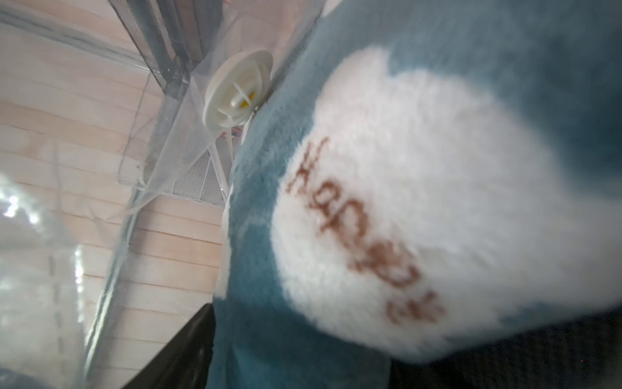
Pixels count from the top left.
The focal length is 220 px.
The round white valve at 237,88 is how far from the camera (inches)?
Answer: 5.3 inches
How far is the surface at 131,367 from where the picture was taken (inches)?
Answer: 23.5 inches
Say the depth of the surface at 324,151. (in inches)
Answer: 2.8 inches
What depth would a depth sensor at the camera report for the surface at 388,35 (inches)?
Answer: 2.5 inches
